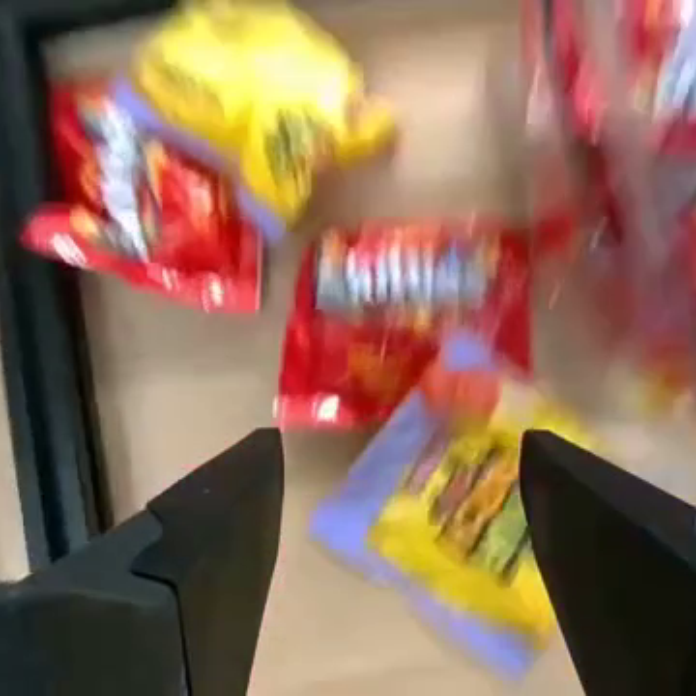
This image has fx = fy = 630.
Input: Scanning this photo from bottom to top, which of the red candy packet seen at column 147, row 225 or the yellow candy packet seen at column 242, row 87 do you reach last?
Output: the yellow candy packet
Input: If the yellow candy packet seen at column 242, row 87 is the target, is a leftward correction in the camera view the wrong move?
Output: no
